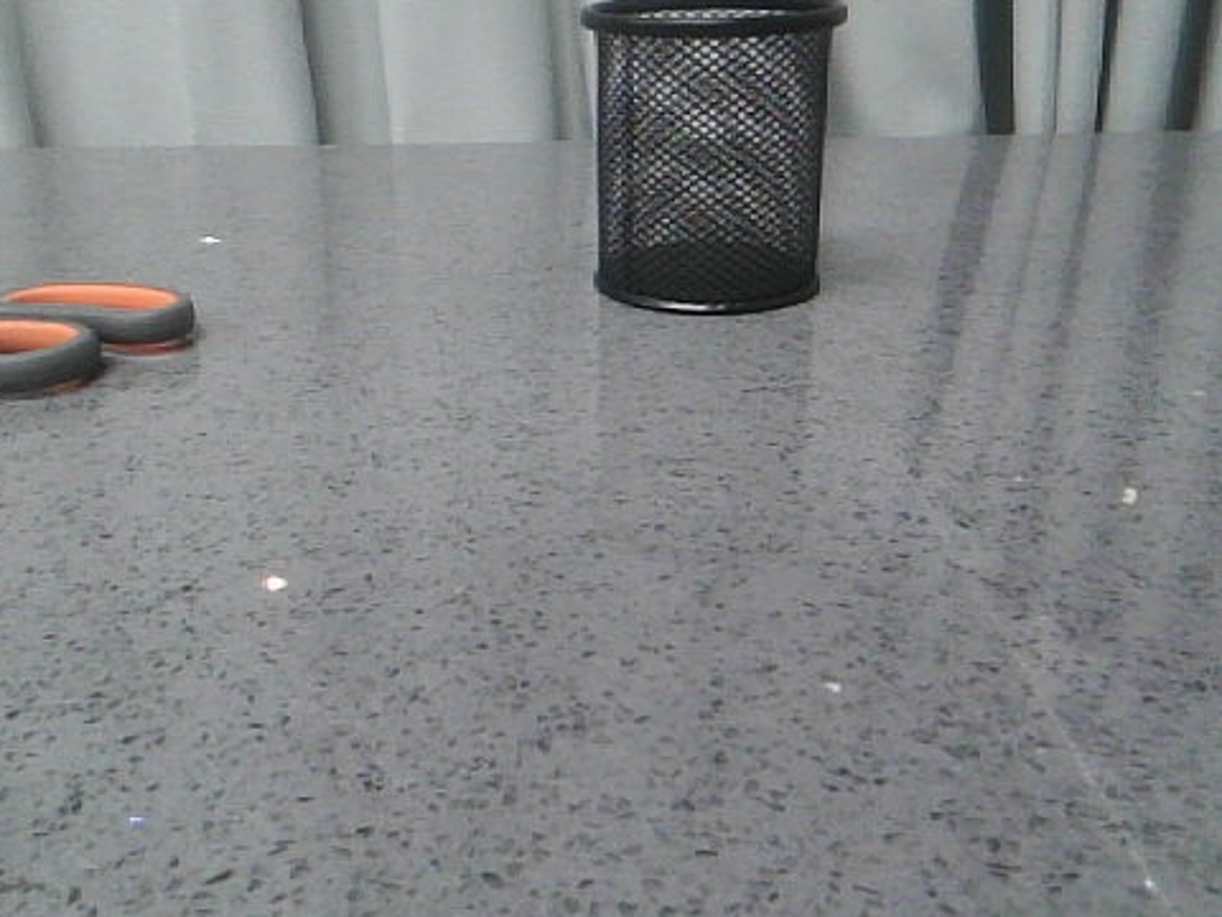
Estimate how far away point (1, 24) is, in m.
0.683
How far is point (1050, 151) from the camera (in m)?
0.721
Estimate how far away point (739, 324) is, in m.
0.419
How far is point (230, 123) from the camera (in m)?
0.698
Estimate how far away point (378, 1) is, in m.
0.703
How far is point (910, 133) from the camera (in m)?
0.740
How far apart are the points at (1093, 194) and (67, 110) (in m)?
0.611
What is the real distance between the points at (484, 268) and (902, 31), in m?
0.277
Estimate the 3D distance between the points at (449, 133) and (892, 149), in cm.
26.1
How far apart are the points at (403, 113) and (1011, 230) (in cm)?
36.0
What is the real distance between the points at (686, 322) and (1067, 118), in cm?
41.2
